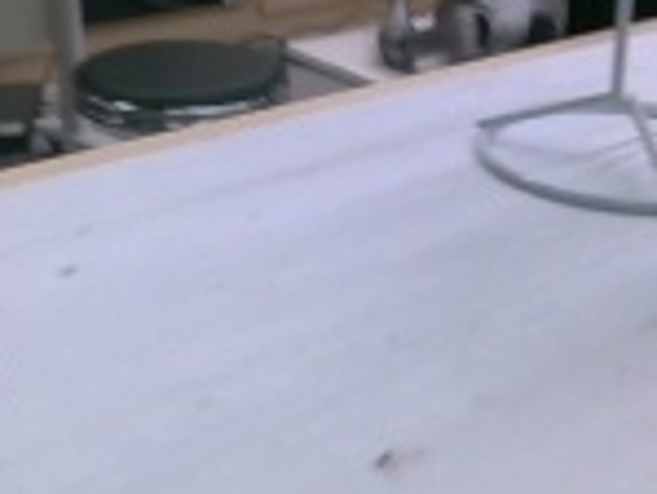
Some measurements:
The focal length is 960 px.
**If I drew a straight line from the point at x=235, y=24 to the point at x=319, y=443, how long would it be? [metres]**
I'd say 2.84 meters.

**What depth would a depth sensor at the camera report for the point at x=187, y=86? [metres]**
That's 1.29 meters.

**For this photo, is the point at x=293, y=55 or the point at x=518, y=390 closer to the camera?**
That would be the point at x=518, y=390.

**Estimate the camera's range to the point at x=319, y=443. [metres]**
0.27 meters.

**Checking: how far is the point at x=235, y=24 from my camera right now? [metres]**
Its depth is about 2.99 meters.

